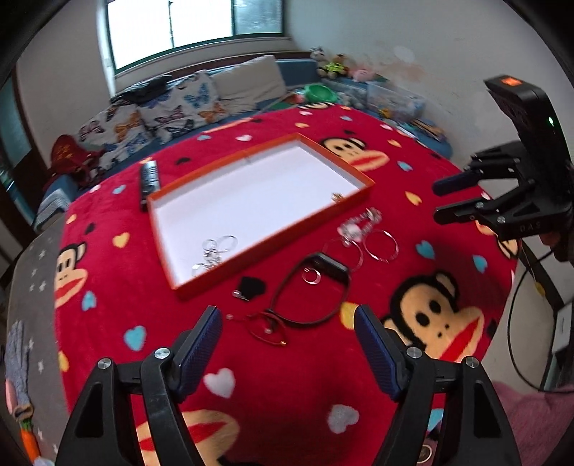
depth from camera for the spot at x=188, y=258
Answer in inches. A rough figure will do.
10 in

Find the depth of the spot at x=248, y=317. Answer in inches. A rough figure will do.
9 in

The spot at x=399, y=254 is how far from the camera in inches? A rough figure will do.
10 in

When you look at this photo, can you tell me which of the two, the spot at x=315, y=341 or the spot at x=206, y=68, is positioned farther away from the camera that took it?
the spot at x=206, y=68

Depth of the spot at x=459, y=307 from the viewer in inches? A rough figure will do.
8 in

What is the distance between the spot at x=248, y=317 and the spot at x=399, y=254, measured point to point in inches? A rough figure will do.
8 in

